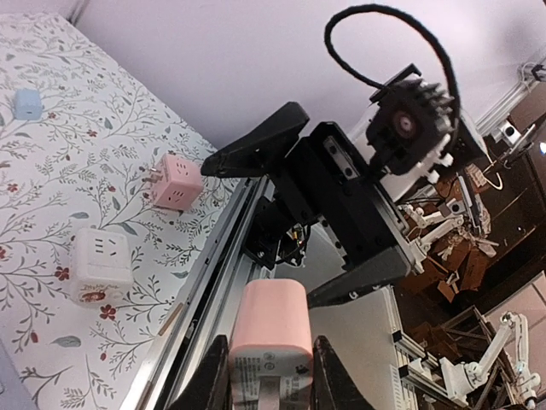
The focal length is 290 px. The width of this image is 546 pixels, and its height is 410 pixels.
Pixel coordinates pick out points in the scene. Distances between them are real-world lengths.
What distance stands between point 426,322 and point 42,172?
344.5cm

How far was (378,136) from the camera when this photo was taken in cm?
16.1

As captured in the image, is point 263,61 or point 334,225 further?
point 263,61

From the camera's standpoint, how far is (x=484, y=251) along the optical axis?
348.3 centimetres

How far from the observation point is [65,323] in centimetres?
21.3

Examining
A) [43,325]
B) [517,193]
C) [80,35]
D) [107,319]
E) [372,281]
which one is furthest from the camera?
[517,193]

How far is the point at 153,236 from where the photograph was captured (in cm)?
37.1

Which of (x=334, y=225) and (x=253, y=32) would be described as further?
(x=253, y=32)

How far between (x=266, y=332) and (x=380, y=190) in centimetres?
14.2

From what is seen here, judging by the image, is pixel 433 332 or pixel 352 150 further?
pixel 433 332

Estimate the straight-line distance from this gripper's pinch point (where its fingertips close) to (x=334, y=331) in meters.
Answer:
0.48

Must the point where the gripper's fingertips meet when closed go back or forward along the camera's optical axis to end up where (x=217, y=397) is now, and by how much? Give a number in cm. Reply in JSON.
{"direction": "back", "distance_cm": 2.7}

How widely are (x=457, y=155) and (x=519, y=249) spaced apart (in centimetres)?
505.5

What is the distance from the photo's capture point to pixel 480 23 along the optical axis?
488 mm

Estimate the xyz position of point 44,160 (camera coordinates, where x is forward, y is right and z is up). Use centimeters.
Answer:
(30.2, -29.9, 5.3)

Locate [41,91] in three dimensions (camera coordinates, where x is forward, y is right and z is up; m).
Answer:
(0.357, -0.383, 0.181)

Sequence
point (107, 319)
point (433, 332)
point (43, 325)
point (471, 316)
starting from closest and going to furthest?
point (43, 325) → point (107, 319) → point (433, 332) → point (471, 316)

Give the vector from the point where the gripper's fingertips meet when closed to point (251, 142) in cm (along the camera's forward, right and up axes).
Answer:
(8.6, -1.2, 8.9)

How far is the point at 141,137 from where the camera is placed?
1.601 ft

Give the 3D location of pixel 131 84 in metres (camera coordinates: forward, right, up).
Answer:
(0.576, -0.317, 0.262)

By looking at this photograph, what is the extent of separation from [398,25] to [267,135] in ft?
1.94

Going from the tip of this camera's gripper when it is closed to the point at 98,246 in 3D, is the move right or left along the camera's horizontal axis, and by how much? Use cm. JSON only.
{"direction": "left", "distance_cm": 16.3}

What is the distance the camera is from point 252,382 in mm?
81

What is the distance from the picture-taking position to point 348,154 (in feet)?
0.68

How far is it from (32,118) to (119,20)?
1.522ft

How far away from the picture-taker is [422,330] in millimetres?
2522

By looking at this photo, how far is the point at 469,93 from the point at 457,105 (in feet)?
2.10
